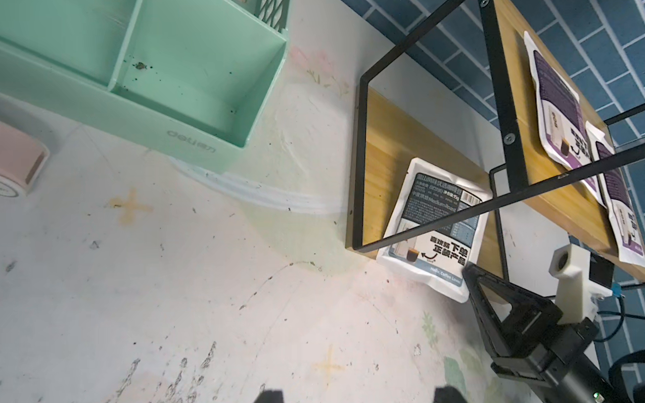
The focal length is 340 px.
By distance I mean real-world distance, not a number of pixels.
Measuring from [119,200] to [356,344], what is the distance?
0.212m

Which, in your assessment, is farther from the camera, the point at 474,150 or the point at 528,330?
the point at 474,150

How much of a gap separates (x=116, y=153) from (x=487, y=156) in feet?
1.761

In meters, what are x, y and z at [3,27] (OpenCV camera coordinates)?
(-0.172, -0.090, 0.206)

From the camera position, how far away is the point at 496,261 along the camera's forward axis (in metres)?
0.462

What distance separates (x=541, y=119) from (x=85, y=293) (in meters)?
0.306

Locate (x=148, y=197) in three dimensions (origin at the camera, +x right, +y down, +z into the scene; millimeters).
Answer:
(-115, -2, 243)

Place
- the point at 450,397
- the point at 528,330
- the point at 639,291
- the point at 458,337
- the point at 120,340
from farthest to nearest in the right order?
1. the point at 639,291
2. the point at 458,337
3. the point at 528,330
4. the point at 120,340
5. the point at 450,397

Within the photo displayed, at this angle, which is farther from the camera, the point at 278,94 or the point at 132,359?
the point at 278,94

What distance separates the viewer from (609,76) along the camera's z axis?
535 millimetres

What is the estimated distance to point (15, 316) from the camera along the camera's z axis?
0.192 metres

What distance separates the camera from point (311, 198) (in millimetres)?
321

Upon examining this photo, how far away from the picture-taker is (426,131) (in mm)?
455

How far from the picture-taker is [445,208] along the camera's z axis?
34.4 centimetres

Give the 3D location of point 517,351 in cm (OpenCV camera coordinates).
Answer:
(16.3, 11.7, 26.5)

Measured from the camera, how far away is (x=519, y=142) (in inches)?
7.98

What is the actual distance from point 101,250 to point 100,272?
1.3 cm

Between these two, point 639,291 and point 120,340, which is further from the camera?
point 639,291

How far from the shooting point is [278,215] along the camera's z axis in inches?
11.65

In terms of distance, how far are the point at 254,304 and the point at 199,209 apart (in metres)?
0.077

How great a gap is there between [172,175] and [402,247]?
0.215 m

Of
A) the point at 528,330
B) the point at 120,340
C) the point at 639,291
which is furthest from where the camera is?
the point at 639,291

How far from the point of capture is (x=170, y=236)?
24.4cm
